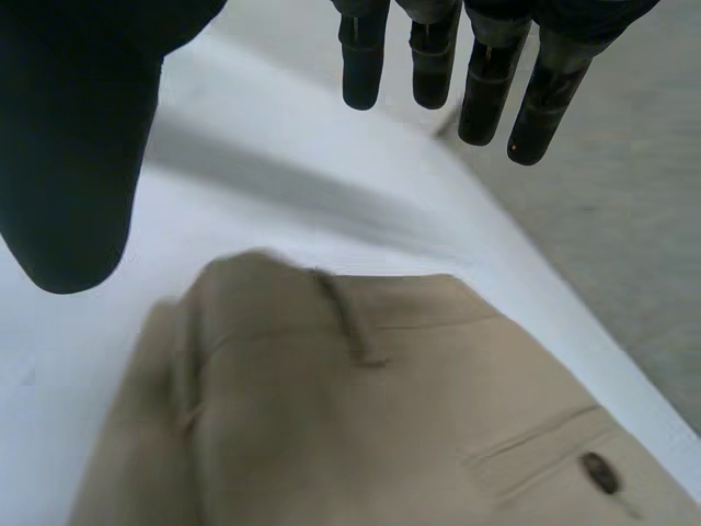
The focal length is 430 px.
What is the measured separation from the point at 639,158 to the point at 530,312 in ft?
1.02

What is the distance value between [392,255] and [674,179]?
437mm

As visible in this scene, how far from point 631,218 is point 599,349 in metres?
0.20

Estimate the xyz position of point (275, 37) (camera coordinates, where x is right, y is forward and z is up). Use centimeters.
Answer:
(-11.2, 67.8, 35.0)

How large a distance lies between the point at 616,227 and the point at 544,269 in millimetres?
115

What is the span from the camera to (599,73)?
683 mm

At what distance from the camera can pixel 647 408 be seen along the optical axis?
19.97 inches

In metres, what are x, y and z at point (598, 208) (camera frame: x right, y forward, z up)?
(0.386, 0.657, 0.078)

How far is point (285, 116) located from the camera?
559 millimetres

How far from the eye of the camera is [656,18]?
631 millimetres

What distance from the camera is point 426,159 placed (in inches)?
29.99

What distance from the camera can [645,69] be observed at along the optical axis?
0.63 metres

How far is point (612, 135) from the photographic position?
656mm

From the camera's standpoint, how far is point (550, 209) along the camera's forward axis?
0.72 metres

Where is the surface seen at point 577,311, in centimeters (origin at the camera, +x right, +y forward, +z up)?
(33.2, 61.7, -7.5)

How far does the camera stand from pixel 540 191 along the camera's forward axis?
0.73m

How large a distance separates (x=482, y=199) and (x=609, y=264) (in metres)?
0.23

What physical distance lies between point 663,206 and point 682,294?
0.12m
